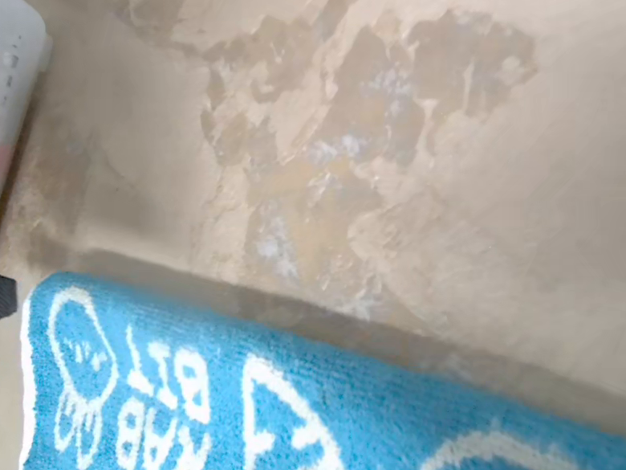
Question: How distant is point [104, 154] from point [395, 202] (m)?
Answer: A straight line from point [395, 202] to point [104, 154] would be 0.169 metres long.

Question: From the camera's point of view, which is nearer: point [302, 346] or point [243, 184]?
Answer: When point [302, 346] and point [243, 184] are compared by distance to the camera, the closer is point [302, 346].

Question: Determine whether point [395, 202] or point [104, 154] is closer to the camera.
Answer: Point [395, 202] and point [104, 154] differ in depth, and the closer of them is point [395, 202].

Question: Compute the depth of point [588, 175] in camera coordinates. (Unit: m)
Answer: Measured from the camera, point [588, 175] is 0.110 metres away.

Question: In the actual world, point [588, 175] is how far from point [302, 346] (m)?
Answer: Point [588, 175] and point [302, 346] sit about 0.081 metres from each other.

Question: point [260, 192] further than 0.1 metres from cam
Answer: Yep.

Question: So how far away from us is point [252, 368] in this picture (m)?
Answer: The distance from the camera to point [252, 368] is 0.157 metres.

